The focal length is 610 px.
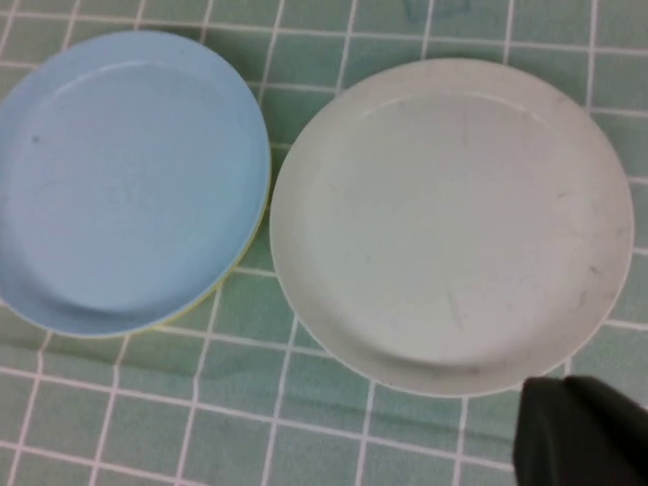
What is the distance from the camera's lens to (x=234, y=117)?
39.3cm

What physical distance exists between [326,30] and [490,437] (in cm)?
26.8

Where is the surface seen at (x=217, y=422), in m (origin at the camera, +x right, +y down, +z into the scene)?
(-0.056, 0.099, 0.350)

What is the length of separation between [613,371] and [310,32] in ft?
0.893

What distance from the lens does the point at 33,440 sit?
1.199 ft

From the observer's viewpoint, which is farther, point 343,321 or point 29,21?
point 29,21

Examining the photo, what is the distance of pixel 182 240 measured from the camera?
38.2 centimetres

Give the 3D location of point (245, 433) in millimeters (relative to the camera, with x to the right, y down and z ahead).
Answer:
(-40, 104, 346)

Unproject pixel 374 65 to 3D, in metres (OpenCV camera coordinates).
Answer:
(0.037, -0.118, 0.391)

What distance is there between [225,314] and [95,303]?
0.083 meters

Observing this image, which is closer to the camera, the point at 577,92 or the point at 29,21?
the point at 577,92

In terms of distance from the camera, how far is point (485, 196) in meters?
0.355

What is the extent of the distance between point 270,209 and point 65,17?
0.725ft

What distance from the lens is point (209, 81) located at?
0.402 m

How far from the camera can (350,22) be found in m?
0.400

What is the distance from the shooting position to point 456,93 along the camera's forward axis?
367 millimetres

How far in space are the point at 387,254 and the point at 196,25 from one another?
20.7 centimetres

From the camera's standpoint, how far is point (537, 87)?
1.173 feet

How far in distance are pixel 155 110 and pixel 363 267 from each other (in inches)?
6.97

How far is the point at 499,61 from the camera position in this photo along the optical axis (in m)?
0.379

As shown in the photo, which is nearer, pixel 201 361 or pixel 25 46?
pixel 201 361
